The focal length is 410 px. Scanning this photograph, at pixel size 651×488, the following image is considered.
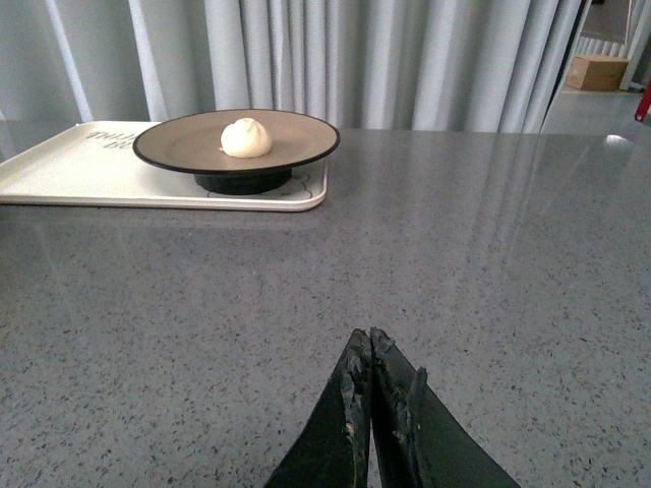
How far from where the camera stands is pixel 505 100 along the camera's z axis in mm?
666

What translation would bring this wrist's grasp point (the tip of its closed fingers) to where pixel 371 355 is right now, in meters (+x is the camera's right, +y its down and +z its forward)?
(0.002, 0.000, -0.014)

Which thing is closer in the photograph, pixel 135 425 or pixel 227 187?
pixel 135 425

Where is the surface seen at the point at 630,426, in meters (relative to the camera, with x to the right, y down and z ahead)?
(0.159, 0.093, 0.210)

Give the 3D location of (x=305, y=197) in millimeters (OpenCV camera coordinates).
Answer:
(-22, -55, 434)

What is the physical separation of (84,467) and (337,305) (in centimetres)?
17.0

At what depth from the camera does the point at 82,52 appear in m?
0.61

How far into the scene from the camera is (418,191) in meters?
0.46

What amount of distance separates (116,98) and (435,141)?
0.53m

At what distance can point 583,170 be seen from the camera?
535mm

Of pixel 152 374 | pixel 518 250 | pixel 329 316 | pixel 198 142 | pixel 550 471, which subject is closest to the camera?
pixel 550 471

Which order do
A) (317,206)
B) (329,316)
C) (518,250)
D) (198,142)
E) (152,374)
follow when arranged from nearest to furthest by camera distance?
(152,374) → (329,316) → (518,250) → (317,206) → (198,142)

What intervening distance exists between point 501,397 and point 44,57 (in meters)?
0.83

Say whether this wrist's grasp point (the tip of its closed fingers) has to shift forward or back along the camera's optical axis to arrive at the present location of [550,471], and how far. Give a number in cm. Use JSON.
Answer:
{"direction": "forward", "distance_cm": 8.9}

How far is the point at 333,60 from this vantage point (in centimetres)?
62.1

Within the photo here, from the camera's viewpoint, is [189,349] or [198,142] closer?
[189,349]

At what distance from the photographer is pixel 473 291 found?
30.7cm

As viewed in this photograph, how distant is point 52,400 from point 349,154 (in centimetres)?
45.4

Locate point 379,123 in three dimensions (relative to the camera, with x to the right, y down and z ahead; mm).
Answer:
(91, -213, 687)

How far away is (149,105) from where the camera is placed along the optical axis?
65.2 centimetres

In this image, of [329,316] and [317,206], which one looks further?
[317,206]

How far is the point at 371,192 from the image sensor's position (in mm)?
460

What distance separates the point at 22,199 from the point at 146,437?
0.34 meters

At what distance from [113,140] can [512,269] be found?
22.32 inches

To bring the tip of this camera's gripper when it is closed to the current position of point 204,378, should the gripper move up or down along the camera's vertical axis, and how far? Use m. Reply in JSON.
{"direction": "down", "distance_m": 0.052}

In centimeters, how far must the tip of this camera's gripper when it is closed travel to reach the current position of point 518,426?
15.8

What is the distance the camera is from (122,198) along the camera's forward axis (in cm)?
40.3
